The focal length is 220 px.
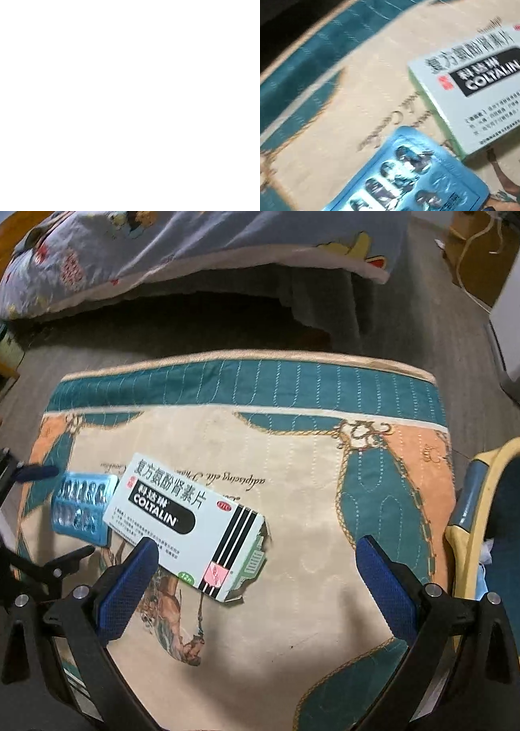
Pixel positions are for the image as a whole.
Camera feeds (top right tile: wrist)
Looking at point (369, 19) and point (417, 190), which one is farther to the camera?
point (369, 19)

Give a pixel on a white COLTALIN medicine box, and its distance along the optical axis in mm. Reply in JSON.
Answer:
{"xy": [499, 84], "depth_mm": 124}

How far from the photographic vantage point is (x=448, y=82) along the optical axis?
0.426ft

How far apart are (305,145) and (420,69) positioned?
3.66 inches

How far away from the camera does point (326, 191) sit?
0.127 m

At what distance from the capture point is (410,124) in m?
0.141

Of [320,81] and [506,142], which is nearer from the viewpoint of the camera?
[506,142]

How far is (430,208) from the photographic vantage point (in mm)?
106

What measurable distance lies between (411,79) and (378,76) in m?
0.024

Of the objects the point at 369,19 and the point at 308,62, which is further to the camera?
the point at 369,19

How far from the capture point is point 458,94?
0.410ft

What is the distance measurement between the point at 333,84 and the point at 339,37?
4.7cm

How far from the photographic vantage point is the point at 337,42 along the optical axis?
0.589ft

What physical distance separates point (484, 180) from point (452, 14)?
0.146 m

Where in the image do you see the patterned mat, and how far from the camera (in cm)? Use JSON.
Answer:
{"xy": [339, 116], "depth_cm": 15.1}

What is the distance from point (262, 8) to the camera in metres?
0.352

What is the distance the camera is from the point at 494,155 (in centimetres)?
12.4

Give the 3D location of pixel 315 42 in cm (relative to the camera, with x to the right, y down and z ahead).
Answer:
(-6.4, -5.7, 17.9)

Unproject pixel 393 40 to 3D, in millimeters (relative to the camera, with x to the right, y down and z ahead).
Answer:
(2, -54, 177)
